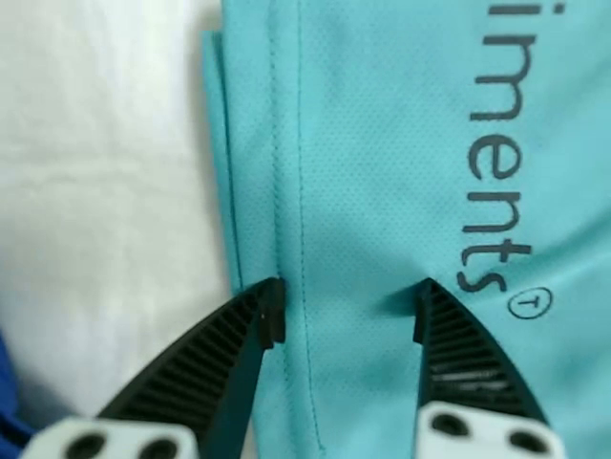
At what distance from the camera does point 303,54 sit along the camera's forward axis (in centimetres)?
11.1

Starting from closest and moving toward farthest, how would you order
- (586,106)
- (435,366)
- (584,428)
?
(435,366)
(586,106)
(584,428)

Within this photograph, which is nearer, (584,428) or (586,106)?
(586,106)

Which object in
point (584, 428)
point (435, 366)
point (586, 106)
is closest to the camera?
point (435, 366)

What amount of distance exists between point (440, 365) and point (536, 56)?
0.272ft

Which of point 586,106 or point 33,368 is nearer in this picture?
point 586,106

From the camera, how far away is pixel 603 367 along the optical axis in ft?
0.461

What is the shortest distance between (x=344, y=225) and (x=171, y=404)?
2.56 inches

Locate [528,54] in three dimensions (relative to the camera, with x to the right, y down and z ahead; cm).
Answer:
(5.8, -4.5, 11.3)

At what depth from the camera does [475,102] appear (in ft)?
0.384

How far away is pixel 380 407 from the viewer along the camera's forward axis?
0.146 meters

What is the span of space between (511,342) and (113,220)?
133 mm

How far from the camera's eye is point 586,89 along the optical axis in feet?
0.380

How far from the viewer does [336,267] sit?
13.0cm

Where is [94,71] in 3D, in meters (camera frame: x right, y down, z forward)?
(-0.061, -0.045, 0.125)

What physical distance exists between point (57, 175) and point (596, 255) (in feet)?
0.539

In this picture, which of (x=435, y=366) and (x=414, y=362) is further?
(x=414, y=362)

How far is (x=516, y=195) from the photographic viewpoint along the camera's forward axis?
125 mm

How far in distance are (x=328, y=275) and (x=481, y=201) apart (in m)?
0.050

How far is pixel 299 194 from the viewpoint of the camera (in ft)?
0.400

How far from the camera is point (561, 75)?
0.374ft

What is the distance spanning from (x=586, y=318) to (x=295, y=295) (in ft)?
0.301

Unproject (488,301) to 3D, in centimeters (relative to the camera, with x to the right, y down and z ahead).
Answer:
(5.6, 2.2, 13.2)
